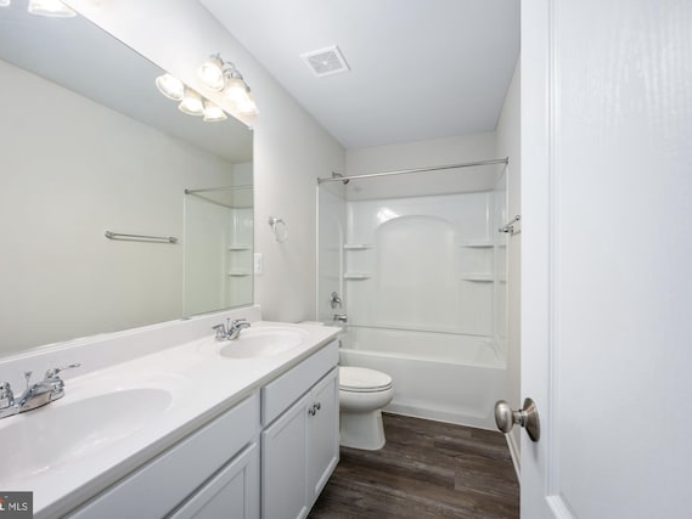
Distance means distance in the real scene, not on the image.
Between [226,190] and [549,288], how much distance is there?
1583mm

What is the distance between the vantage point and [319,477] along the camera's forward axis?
57.1 inches

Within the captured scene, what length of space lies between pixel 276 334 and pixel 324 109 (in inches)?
75.6

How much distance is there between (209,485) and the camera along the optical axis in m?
0.76

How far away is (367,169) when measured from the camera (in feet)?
10.9

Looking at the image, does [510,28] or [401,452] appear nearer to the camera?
[510,28]

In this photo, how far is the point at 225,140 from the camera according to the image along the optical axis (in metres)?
1.61

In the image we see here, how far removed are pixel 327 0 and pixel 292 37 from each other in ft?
1.04

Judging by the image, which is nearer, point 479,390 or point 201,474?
point 201,474

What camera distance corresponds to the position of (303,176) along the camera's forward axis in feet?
8.00

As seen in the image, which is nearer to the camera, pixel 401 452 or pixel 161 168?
pixel 161 168

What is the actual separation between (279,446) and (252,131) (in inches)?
66.6

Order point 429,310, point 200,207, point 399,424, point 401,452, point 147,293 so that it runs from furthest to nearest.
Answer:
point 429,310 → point 399,424 → point 401,452 → point 200,207 → point 147,293

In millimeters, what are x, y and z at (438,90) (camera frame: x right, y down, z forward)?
(699, -1288, 2222)

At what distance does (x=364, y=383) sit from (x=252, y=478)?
1.15 meters

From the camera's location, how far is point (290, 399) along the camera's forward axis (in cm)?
115

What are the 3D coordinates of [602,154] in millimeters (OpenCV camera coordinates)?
(317, -130, 367)

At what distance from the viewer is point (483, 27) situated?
1610 millimetres

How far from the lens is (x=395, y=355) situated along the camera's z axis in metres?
2.43

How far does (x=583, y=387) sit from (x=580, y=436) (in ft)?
0.23

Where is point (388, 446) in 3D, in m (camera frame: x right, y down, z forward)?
(0.29, 1.27, 1.98)

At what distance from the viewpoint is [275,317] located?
2018 millimetres

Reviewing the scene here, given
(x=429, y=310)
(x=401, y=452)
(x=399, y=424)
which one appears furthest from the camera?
(x=429, y=310)
